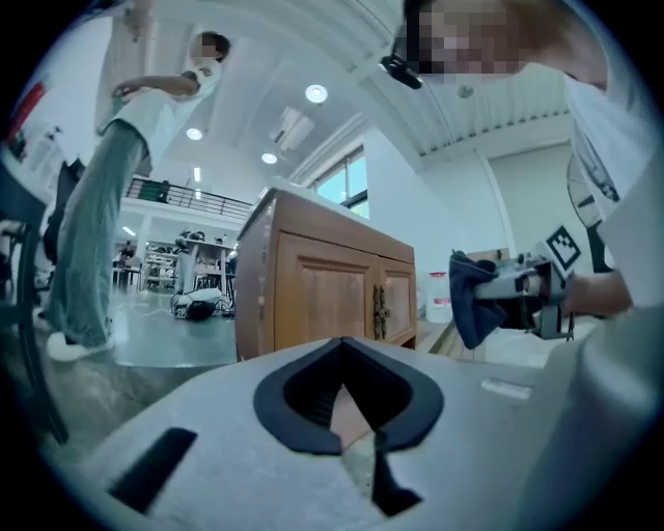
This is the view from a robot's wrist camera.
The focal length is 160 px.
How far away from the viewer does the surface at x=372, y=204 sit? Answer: 3.27 metres.
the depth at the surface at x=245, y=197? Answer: 5.83 metres.
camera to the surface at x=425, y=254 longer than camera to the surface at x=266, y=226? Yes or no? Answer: Yes.
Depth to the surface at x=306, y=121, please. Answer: 3.85 metres.
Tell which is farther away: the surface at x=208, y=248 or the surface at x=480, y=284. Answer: The surface at x=208, y=248.
